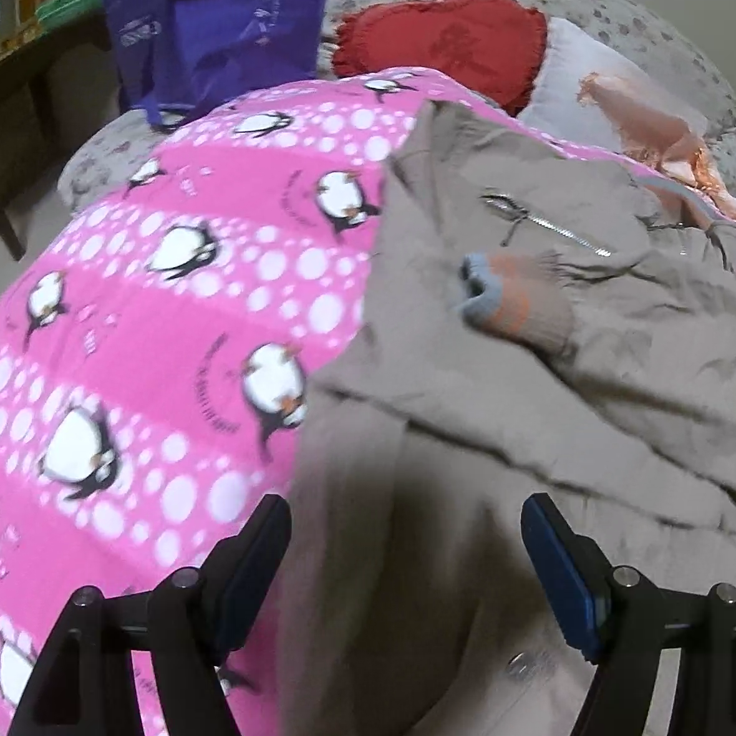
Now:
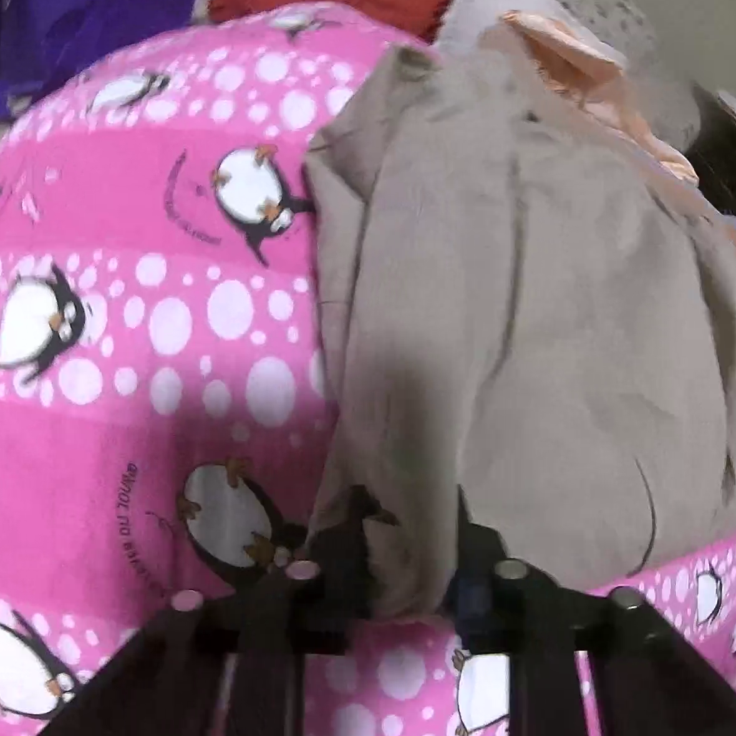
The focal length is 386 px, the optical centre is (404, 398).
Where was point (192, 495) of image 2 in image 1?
[255, 360]
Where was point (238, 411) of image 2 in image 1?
[301, 319]
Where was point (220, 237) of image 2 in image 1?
[315, 223]
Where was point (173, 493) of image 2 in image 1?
[244, 356]
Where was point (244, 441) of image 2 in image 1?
[300, 337]
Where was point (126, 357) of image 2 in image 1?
[238, 277]
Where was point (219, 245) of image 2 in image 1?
[314, 227]
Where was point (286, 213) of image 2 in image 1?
[362, 214]
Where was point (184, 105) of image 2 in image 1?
[302, 138]
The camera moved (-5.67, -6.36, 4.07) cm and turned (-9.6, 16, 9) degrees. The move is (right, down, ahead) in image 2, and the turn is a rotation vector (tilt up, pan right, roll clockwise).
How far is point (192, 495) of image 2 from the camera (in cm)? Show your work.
Match in image 1: (255, 360)
Lens distortion: too large to triangulate
Estimated depth ≈ 11.1 cm
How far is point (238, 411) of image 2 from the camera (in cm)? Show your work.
Match in image 1: (301, 319)
Lens distortion: too large to triangulate
Estimated depth ≈ 12.4 cm
